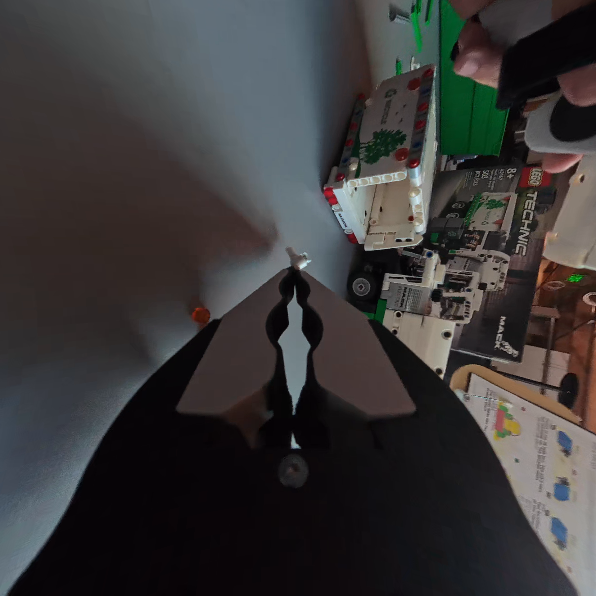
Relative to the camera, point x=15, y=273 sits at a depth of seven centimetres.
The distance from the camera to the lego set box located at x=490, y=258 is forty-four centimetres.
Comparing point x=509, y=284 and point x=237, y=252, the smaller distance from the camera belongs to point x=237, y=252.
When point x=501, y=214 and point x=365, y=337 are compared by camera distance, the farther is point x=501, y=214.
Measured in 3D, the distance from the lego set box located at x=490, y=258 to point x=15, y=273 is fifty-six centimetres.
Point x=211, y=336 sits nine centimetres from the camera.
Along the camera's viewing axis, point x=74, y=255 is eight centimetres out.
